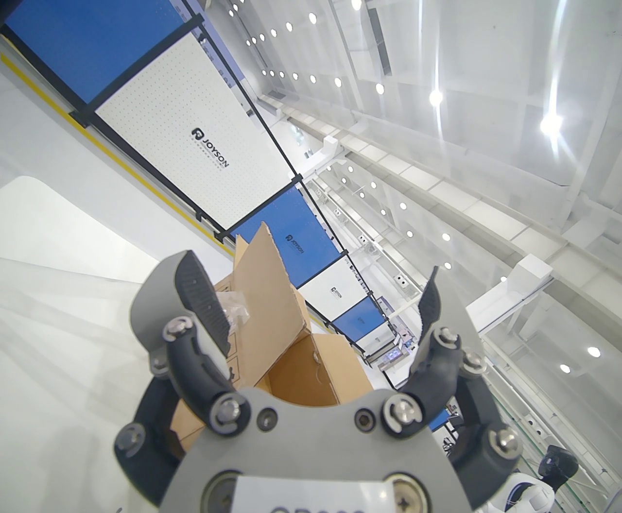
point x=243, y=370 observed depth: 28.6 centimeters
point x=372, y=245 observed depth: 804.7 centimeters
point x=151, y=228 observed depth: 166.3 centimeters
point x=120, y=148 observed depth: 179.6 centimeters
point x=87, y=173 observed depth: 136.9 centimeters
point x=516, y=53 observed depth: 358.1 centimeters
